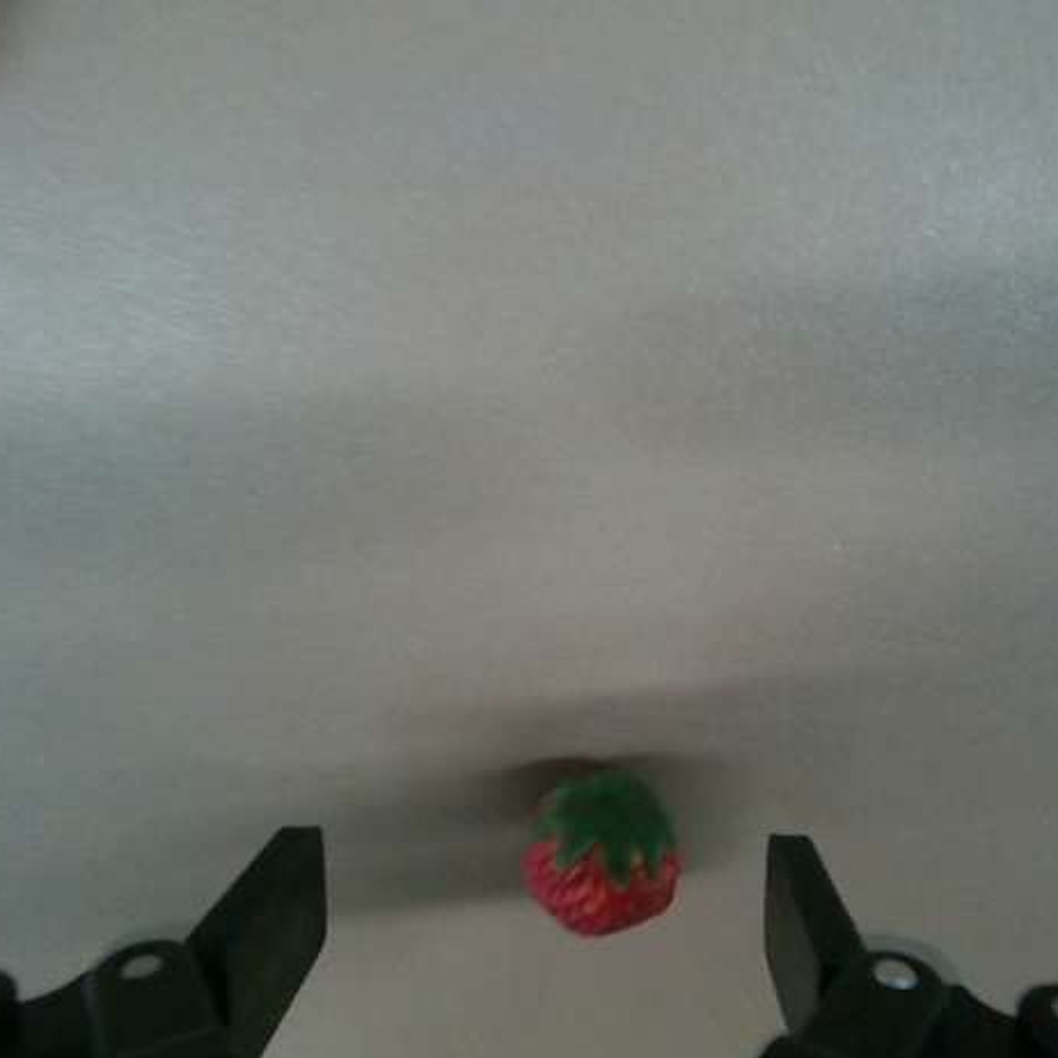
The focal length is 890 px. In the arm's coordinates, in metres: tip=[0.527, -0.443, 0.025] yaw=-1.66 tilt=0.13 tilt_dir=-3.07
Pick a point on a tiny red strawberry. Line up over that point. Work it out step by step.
Tiny red strawberry: at (603, 853)
Going straight down, the gripper lands at: (546, 867)
Offset right in the picture: about 0.012 m
Offset up in the picture: about 0.003 m
Picture right, in the arm's axes = (cos(yaw), sin(yaw)) = (cos(-1.66), sin(-1.66)) = (-0.089, -0.996)
Picture up, in the arm's axes = (-sin(yaw), cos(yaw)) = (0.996, -0.089)
Move = offset right * picture right + offset up * picture up = 0.012 * (-0.089, -0.996) + 0.003 * (0.996, -0.089) = (0.002, -0.012) m
Target = tip + move = (0.527, -0.443) + (0.002, -0.012) = (0.529, -0.455) m
Length of the move = sqrt(0.002^2 + (-0.012)^2) = 0.012 m
Lined up already (within 0.02 m)? 0.012 < 0.02, so yes
